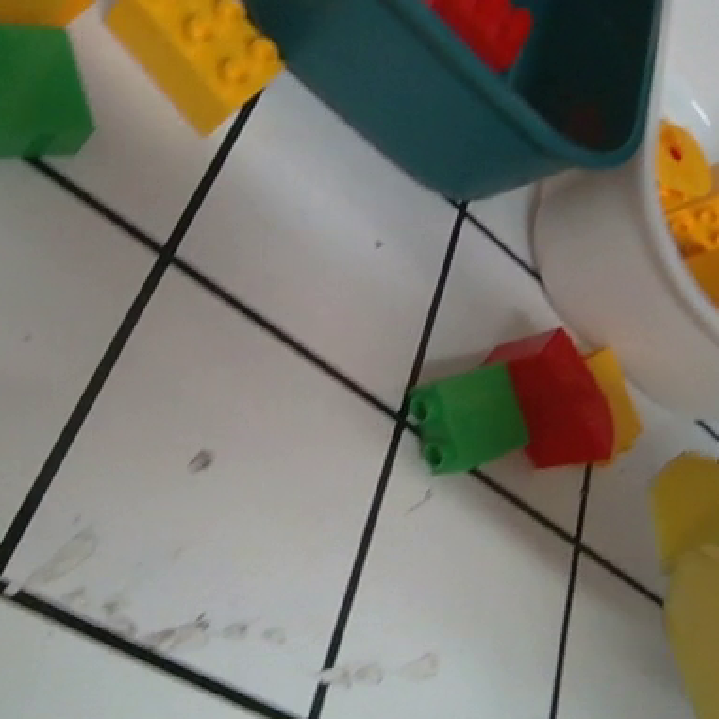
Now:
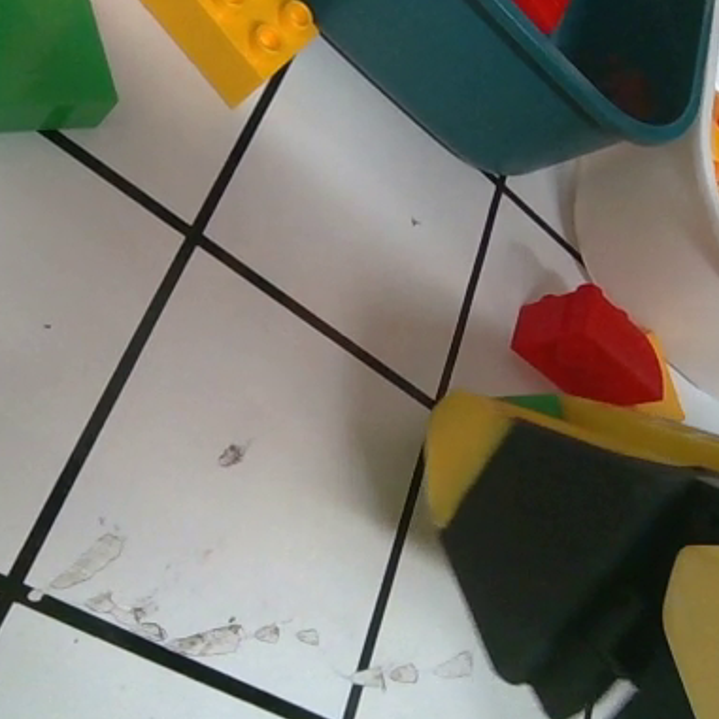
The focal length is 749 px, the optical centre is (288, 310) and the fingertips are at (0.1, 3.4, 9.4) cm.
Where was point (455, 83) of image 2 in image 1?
[413, 115]
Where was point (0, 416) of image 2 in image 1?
out of view
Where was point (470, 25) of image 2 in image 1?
[423, 61]
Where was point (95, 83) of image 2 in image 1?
[74, 114]
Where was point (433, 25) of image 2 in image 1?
[389, 61]
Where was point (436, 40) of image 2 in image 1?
[393, 75]
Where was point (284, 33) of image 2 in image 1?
[251, 67]
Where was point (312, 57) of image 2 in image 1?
[279, 90]
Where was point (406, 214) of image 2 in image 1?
[370, 236]
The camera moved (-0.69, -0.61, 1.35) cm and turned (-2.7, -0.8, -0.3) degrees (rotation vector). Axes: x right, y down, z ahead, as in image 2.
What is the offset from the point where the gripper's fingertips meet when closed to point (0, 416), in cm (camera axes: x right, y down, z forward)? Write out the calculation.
Same point in image 1: out of view, so can't triangulate
Depth ≈ 16.9 cm
Right of the camera = (x - centre x) · depth / focal length = (0 - 288) · 16.9 / 749 = -6.5 cm
Down from the camera = (y - centre y) · depth / focal length = (416 - 310) · 16.9 / 749 = 2.4 cm
Offset = (right, down, depth) - fingertips = (-6.5, 2.4, 16.9) - (0.1, 3.4, 9.4) = (-6.6, -1.0, 7.5) cm
Between the fingers? no
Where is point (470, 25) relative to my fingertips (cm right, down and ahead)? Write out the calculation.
Same point in image 1: (423, 61)
Lens distortion: small
With the camera's turn undone = (423, 61) rotated by (2.7, 0.8, 0.3) degrees = (438, 21)
Shift in x = 438 - 470 = -32 px
Pixels from centre = 438 - 288 = 150 px
Depth = (focal length · move right - pixels from centre · move ahead) / shift = (749 · (-0.69) - 150 · 1.35) / (-32) = (-516.81 - 202.5) / (-32) = -719.31 / (-32) = 22.5 cm
Right of the camera = (x - centre x) · depth / focal length = (470 - 288) · 22.5 / 749 = 5.5 cm
Down from the camera = (y - centre y) · depth / focal length = (25 - 310) · 22.5 / 749 = -8.6 cm
Offset = (right, down, depth) - fingertips = (5.5, -8.6, 22.5) - (0.1, 3.4, 9.4) = (5.4, -12.0, 13.1) cm
Between the fingers? no
